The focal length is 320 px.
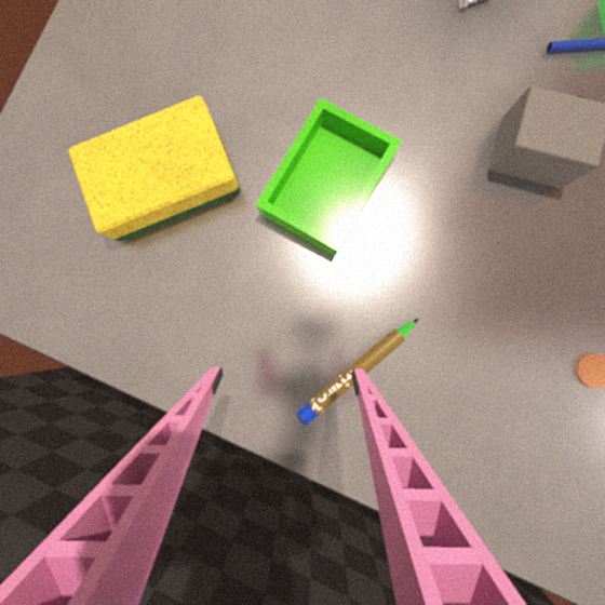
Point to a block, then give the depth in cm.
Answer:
[550,137], 20.9 cm

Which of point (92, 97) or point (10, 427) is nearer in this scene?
point (92, 97)

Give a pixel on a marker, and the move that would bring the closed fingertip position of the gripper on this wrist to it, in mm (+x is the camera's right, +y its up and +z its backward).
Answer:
[345,377], offset (38, -16, -58)

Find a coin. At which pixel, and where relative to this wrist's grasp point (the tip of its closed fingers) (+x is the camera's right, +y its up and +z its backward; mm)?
(591, 371), offset (211, -12, -60)

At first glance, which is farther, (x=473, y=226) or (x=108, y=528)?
(x=473, y=226)

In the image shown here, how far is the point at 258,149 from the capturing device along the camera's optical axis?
0.252 metres

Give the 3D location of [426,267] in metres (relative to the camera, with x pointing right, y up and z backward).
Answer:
(0.092, 0.026, -0.239)

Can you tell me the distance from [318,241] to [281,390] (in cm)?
11.1

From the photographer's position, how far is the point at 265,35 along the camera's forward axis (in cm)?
25.9

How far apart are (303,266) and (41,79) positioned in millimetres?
264

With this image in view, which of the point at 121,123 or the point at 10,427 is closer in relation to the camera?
the point at 121,123

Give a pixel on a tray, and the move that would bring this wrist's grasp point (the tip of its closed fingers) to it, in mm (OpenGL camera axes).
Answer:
(327, 176), offset (27, 131, -77)

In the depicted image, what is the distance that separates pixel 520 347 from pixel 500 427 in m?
0.058

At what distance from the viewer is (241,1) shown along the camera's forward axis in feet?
0.860

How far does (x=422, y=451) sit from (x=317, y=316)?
12.1 cm

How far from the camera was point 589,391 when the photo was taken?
228 millimetres

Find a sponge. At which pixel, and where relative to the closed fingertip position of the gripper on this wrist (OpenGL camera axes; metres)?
(153,170), offset (-0.096, 0.128, -0.058)

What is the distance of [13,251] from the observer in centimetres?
25.3

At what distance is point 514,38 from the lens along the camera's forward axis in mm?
251

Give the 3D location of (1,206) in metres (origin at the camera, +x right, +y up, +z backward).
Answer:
(-0.238, 0.076, -0.256)

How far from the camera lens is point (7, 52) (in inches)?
38.60

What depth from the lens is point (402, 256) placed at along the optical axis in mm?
240
